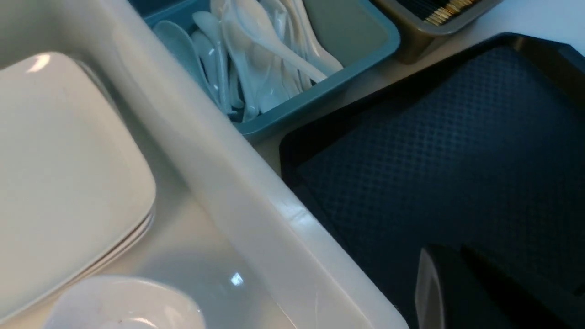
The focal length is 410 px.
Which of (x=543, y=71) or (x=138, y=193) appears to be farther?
(x=543, y=71)

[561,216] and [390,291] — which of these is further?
[561,216]

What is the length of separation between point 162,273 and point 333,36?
0.336 metres

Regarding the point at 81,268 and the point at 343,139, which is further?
the point at 343,139

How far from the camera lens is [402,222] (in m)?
0.420

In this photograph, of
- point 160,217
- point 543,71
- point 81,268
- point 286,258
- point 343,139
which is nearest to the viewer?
point 286,258

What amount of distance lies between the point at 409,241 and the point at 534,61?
321 millimetres

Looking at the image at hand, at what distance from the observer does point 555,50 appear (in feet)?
1.701

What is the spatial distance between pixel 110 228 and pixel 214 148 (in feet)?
0.500

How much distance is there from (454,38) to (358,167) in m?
0.258

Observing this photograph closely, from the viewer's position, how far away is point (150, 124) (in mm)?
404

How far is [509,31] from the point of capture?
1.922ft

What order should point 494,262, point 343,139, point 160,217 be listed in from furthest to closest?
point 343,139 > point 160,217 > point 494,262

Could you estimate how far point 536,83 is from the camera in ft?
1.717

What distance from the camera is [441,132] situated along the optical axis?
18.77 inches

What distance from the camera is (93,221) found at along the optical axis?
1.250ft

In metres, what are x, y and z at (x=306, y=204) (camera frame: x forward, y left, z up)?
(0.423, -0.013, -0.036)

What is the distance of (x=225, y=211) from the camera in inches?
13.95

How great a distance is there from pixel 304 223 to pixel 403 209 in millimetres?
191

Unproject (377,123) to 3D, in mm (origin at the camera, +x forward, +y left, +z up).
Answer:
(481, -97, 54)

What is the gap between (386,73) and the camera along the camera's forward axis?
0.527 meters

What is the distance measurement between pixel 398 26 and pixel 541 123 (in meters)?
0.206

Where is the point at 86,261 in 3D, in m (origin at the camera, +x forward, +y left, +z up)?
(0.363, 0.182, -0.080)
